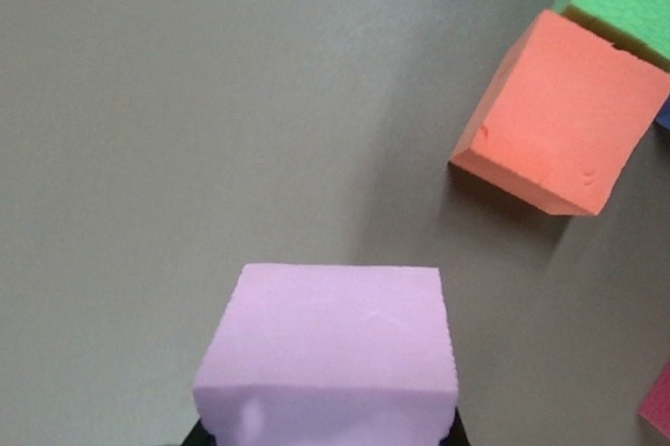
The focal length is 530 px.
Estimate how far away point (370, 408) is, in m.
0.125
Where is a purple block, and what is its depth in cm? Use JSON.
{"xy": [325, 391], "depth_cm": 12.4}
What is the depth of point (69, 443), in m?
0.281
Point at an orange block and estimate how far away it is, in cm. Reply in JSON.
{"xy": [569, 104], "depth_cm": 20.8}
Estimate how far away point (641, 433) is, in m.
0.275
